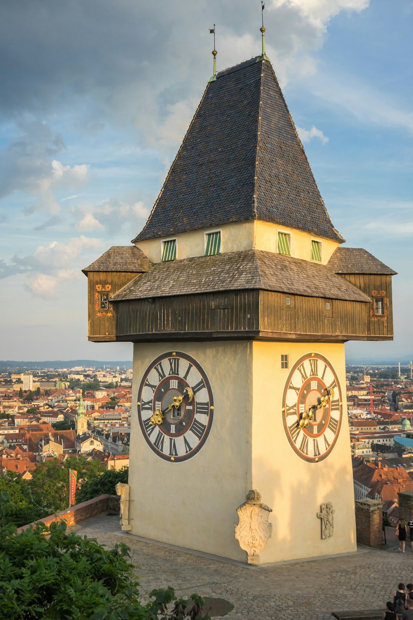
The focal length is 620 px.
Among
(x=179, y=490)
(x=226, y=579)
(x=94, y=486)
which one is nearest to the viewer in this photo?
(x=226, y=579)

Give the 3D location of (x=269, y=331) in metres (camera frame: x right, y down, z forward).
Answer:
(1.52, 0.52, 14.70)

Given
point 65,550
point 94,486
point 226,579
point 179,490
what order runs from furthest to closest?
point 94,486 → point 179,490 → point 226,579 → point 65,550

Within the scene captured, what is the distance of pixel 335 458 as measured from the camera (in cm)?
1737

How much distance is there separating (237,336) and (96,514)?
897cm

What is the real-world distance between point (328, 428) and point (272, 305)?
4.59m

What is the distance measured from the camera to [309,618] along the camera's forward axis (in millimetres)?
11623

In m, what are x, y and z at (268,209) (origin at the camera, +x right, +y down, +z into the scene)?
(1.66, -2.69, 16.40)

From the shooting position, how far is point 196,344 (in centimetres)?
1660

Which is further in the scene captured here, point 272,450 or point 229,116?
point 229,116

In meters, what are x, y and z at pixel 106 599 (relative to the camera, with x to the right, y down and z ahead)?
(-0.97, 2.81, 6.05)

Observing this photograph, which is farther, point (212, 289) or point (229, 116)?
point (229, 116)

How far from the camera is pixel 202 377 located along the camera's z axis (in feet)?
53.6

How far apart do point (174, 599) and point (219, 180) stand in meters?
13.4

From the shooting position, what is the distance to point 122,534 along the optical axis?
1768 cm

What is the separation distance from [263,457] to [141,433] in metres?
4.28

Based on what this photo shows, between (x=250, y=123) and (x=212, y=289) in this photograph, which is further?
(x=250, y=123)

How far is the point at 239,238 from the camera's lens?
642 inches

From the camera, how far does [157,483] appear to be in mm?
17316

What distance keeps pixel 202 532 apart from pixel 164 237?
827 cm

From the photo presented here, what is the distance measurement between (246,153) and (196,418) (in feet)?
24.8

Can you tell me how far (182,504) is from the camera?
54.3ft

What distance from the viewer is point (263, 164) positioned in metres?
17.3
